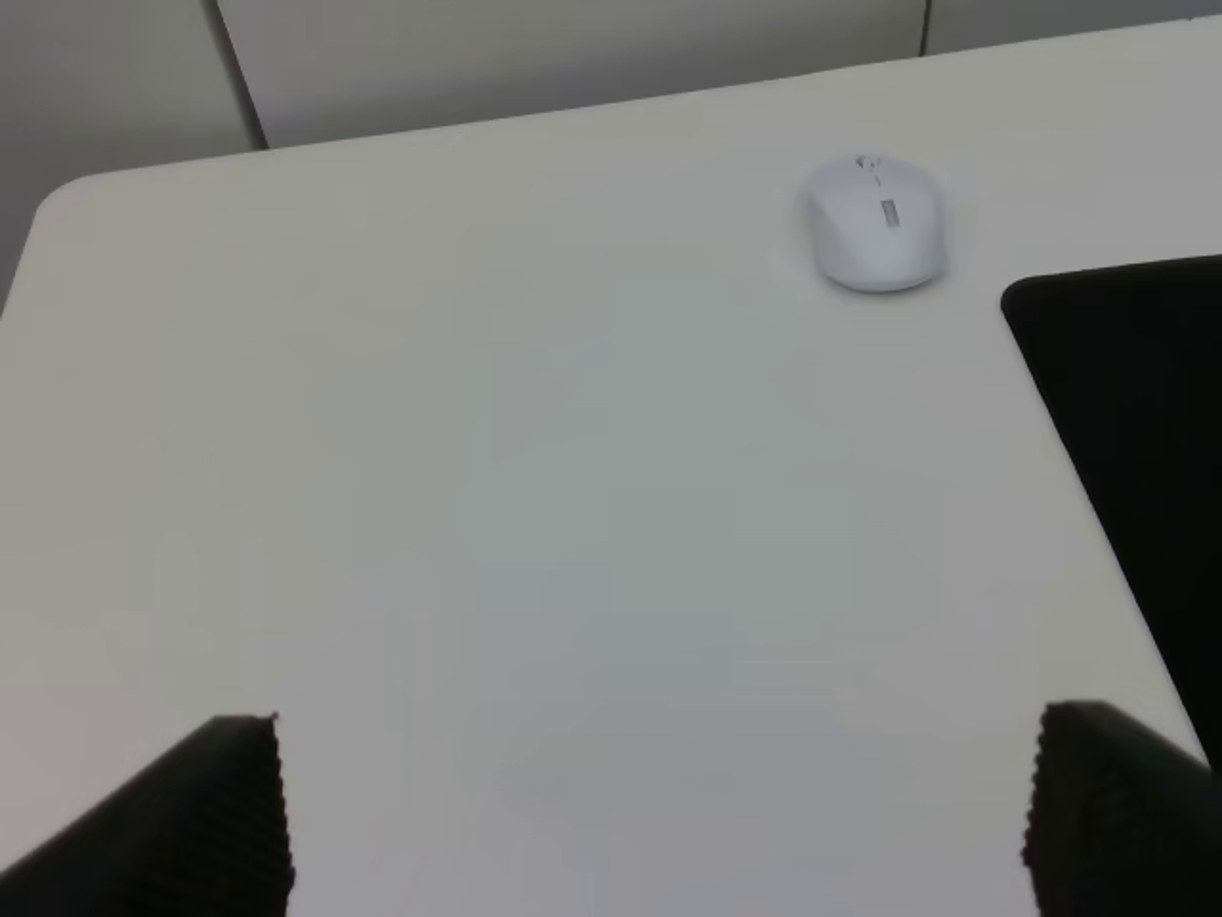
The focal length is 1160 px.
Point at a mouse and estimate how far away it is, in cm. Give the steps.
Location: (875, 205)
Edge pixels: (814, 231), (942, 213)
Size in the image = √((942 − 814)² + (231 − 213)²) = 129 px
Actual size ≈ 6.1 cm
Distance from the camera = focal length × actual size / size in the image = 1160 × 6.1 / 129 = 54.9 cm
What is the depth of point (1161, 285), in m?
0.520
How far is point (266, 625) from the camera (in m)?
0.433
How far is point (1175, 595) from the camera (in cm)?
41.4
